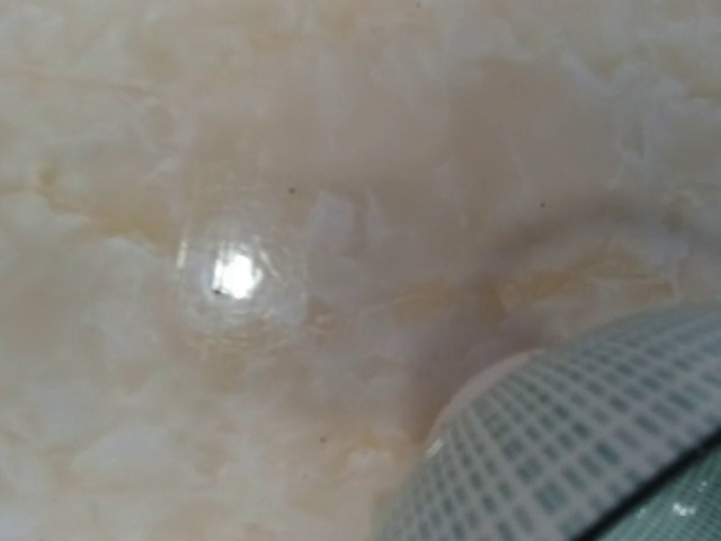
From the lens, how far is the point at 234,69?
162 mm

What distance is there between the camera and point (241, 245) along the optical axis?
0.510ft

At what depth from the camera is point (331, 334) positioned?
153 mm

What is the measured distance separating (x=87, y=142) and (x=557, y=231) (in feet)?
0.46

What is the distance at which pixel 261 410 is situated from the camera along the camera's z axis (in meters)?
0.15

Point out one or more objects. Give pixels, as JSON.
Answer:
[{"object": "bowl", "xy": [563, 461]}]

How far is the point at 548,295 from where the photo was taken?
0.15 meters

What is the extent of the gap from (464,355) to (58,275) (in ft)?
0.38

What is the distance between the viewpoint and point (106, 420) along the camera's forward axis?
0.489ft

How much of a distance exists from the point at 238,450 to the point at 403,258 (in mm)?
68

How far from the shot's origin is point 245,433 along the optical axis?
0.490ft

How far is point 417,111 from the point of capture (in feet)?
0.53

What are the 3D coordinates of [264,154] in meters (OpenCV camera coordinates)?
(-0.025, -0.033, 0.159)

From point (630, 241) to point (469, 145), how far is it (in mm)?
55

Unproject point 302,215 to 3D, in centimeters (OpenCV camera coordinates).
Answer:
(-1.4, -1.5, 15.7)
